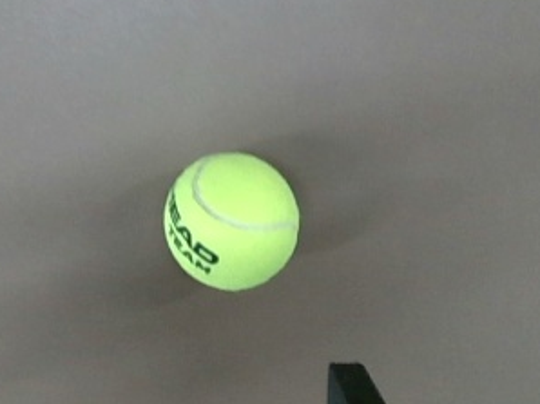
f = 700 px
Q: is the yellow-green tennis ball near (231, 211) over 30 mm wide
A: yes
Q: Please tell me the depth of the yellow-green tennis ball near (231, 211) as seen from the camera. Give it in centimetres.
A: 32.0
